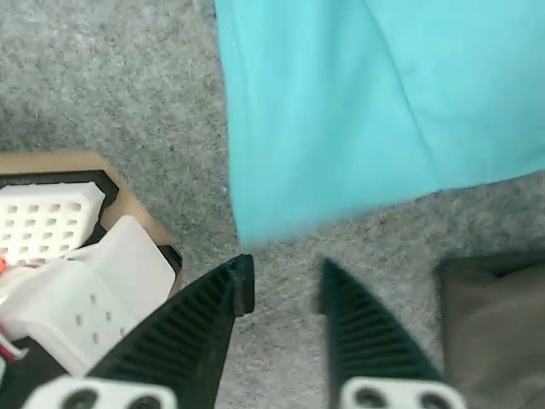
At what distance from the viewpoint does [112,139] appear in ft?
0.63

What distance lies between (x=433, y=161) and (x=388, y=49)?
60 millimetres

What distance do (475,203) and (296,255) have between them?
0.10 meters

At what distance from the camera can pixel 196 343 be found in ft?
0.30

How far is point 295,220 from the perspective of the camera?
0.21 metres

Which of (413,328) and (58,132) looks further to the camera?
(413,328)

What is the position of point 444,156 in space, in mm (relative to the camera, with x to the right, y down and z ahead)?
(82, -24, 194)

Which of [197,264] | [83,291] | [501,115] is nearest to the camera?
[83,291]

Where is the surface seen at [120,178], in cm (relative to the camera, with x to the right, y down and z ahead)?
(-8.4, -1.4, 20.1)

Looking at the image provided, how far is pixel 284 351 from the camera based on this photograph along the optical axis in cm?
25.1

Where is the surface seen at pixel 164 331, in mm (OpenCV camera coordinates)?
(-28, 30, 93)

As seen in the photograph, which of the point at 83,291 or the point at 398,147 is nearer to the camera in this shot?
the point at 83,291

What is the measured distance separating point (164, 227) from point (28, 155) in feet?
0.25

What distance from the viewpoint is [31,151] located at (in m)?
0.20

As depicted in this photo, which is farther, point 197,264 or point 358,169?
point 197,264

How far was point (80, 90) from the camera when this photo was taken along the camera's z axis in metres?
0.18

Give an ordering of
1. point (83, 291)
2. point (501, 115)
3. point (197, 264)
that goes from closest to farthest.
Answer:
point (83, 291)
point (501, 115)
point (197, 264)

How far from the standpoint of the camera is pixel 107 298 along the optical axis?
16.9 centimetres

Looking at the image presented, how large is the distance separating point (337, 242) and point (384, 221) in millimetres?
28

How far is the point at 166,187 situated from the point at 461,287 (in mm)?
168

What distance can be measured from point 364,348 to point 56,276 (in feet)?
0.44

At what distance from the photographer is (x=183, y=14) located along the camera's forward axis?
168 millimetres

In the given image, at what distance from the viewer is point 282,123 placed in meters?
0.19
